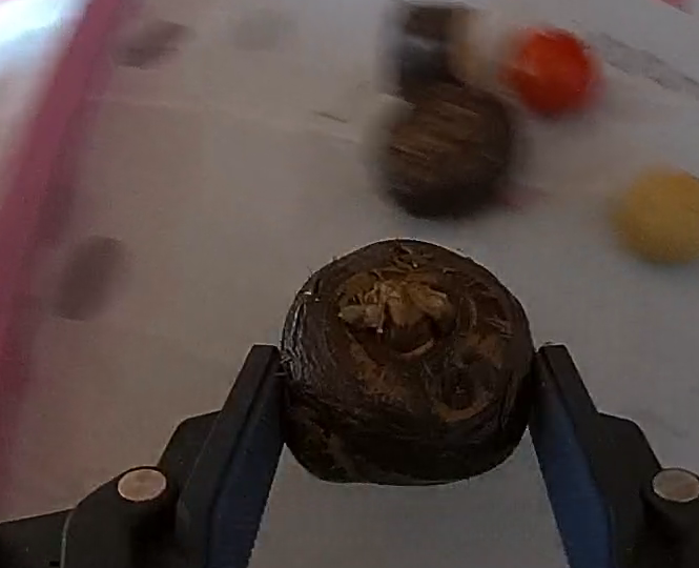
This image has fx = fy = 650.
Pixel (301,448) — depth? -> Around 11.3 cm.
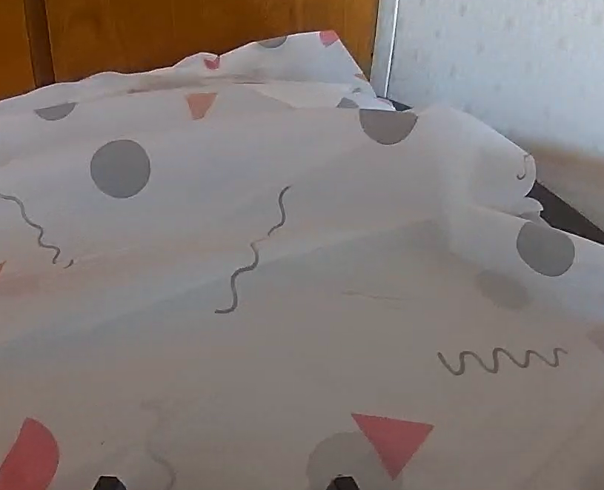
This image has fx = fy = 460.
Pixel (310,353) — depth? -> Around 16.1 cm.
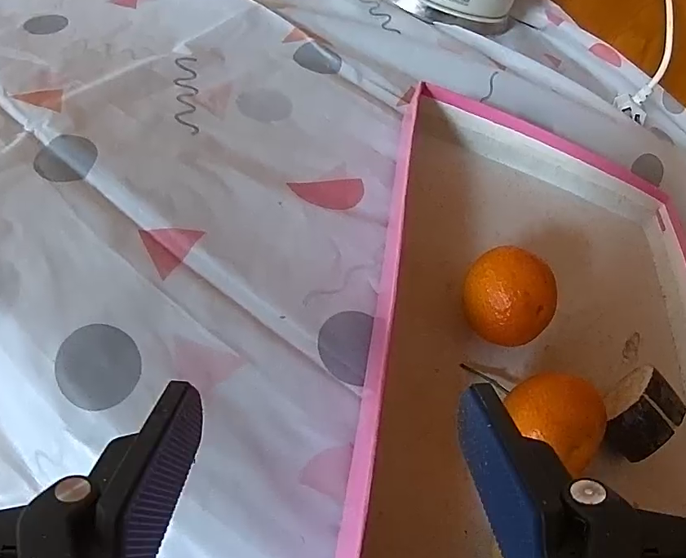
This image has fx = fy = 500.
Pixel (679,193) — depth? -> Around 33.6 cm.
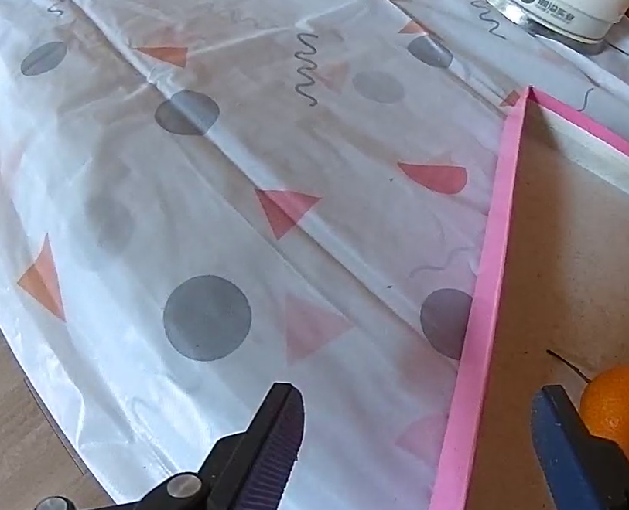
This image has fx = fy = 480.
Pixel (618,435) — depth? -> Around 13.2 cm.
